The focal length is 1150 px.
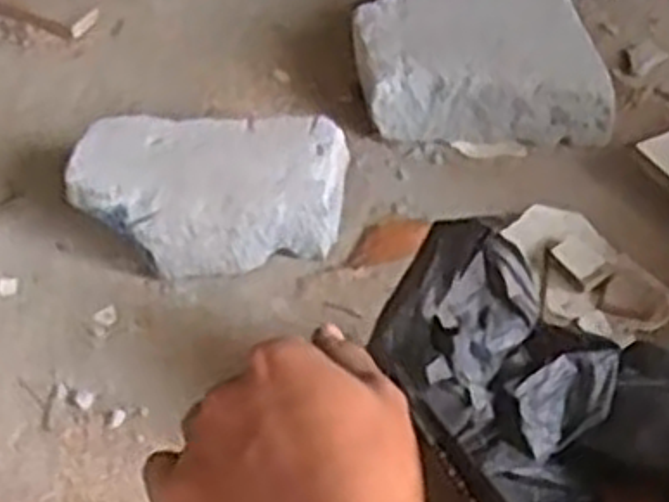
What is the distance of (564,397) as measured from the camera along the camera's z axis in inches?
28.46

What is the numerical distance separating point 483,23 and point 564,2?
0.263 ft

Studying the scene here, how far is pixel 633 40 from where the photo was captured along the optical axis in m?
1.082

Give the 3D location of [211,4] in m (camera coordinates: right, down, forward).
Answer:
(-0.116, -0.237, 1.132)

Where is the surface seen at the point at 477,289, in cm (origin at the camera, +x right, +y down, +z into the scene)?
(9.2, 2.5, 72.9)

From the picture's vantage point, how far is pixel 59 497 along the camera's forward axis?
2.661ft

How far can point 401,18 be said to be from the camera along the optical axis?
3.326 ft

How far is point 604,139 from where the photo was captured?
3.212ft

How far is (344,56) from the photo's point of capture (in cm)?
107.1

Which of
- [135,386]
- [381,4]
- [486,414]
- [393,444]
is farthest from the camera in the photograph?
[381,4]

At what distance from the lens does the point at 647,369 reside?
0.766 m

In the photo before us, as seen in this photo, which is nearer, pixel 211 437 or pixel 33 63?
pixel 211 437

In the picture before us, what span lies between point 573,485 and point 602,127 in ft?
1.175

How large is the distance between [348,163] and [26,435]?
1.108ft

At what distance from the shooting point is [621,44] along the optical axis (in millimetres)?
1081

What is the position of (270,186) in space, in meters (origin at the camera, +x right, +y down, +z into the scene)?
(-0.048, -0.050, 0.902)

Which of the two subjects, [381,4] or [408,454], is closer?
[408,454]

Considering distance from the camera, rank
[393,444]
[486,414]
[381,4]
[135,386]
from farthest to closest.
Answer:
[381,4] > [135,386] > [486,414] > [393,444]

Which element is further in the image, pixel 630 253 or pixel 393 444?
pixel 630 253

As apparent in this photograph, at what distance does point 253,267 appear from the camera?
0.929 m

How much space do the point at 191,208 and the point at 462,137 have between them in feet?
0.844

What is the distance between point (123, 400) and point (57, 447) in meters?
0.055

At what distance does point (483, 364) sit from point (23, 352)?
1.204 ft
